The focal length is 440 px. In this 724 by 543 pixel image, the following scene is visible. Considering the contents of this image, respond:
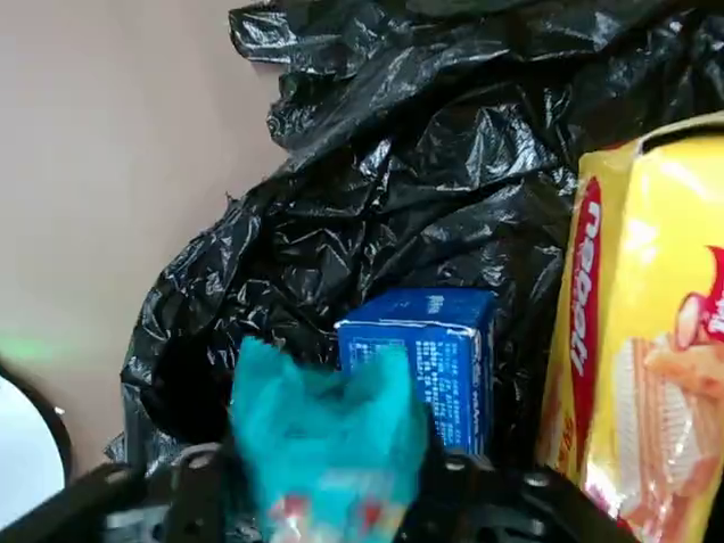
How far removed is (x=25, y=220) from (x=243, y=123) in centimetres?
21.5

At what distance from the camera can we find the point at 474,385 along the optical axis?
168mm

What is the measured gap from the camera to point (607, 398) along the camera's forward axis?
11.6 cm

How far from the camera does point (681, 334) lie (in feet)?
0.338

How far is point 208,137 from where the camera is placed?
25.4cm

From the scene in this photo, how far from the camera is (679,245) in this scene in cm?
10.1

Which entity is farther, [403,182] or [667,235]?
[403,182]

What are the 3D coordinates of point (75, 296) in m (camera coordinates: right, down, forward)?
(-0.217, 0.019, 0.333)

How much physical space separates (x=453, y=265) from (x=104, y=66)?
0.800 feet

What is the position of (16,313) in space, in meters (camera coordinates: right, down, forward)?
(-0.289, 0.035, 0.367)

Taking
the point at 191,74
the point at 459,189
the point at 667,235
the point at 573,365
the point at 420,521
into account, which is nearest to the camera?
the point at 420,521

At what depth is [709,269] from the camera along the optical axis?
9.8 cm

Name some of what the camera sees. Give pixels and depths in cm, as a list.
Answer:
- small teal packet (322, 438): 11.5 cm

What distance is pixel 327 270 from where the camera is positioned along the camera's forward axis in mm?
236

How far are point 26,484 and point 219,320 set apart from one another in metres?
0.260

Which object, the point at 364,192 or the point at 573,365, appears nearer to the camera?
the point at 573,365

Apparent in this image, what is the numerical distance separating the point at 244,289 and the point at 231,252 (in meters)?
0.024

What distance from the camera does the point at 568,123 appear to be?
17.7cm
